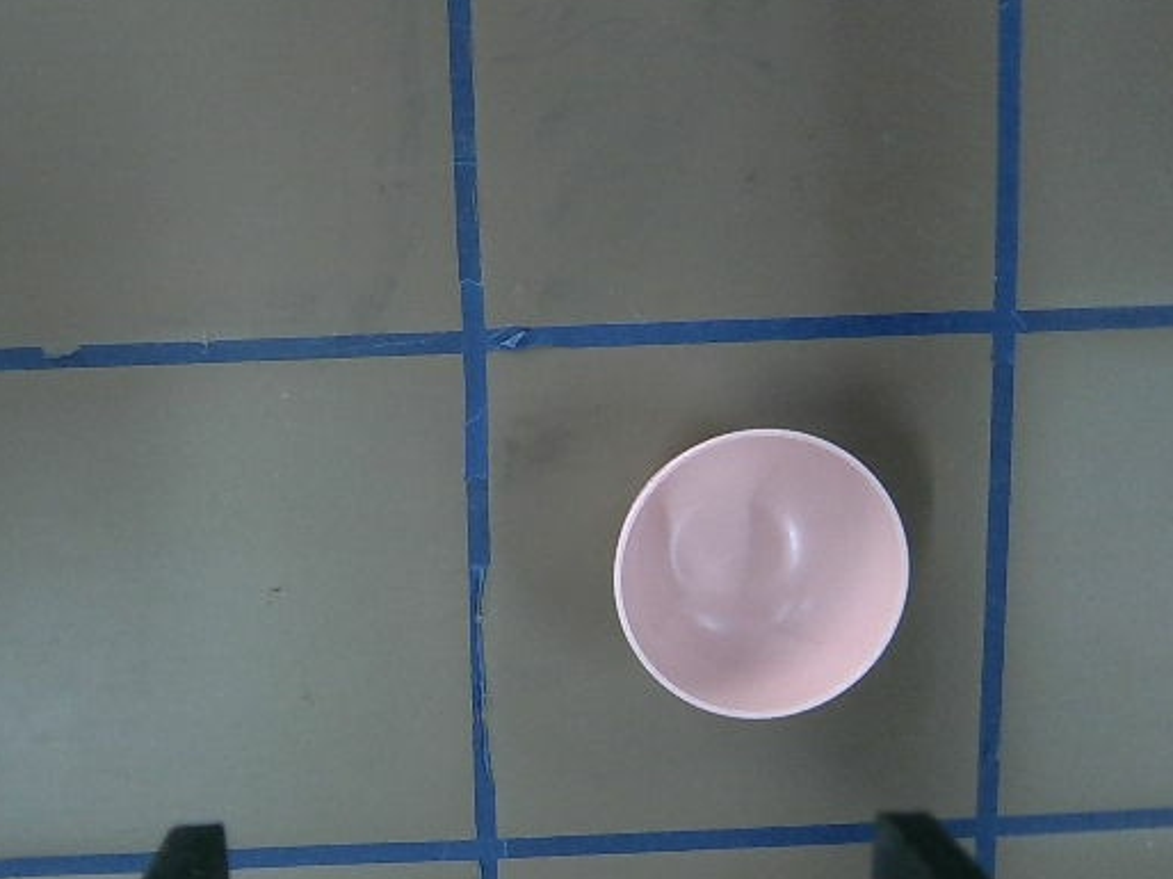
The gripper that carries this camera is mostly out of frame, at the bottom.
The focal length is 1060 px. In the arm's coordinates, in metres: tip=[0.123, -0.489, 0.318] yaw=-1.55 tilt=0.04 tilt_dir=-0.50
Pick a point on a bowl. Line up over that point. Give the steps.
Bowl: pixel (763, 549)
Where the gripper would land: (484, 543)
Offset right in the picture ≈ 0.124 m
Offset up in the picture ≈ -0.005 m
Picture right, in the arm's axes = (cos(yaw), sin(yaw)) = (cos(-1.55), sin(-1.55)) = (0.021, -1.000)
Picture up, in the arm's axes = (-sin(yaw), cos(yaw)) = (1.000, 0.021)
Move = offset right * picture right + offset up * picture up = 0.124 * (0.021, -1.000) + (-0.005) * (1.000, 0.021) = (-0.002, -0.124) m
New position = tip + move = (0.123, -0.489) + (-0.002, -0.124) = (0.121, -0.613) m
Distance to move = sqrt((-0.002)^2 + (-0.124)^2) = 0.124 m
Already lined up (within 0.02 m)? 0.124 >= 0.02, so no
